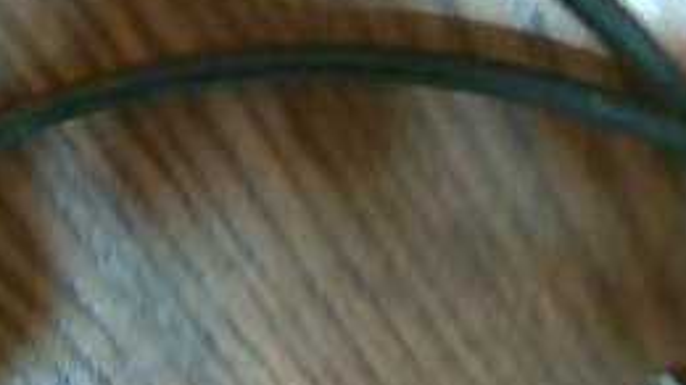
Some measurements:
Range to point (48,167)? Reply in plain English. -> I'd say 8.4 centimetres.
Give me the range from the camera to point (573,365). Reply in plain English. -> The camera is 9.8 centimetres from point (573,365).
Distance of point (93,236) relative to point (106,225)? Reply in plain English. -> 0.2 centimetres or so.
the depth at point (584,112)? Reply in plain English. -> Maybe 8.2 centimetres.
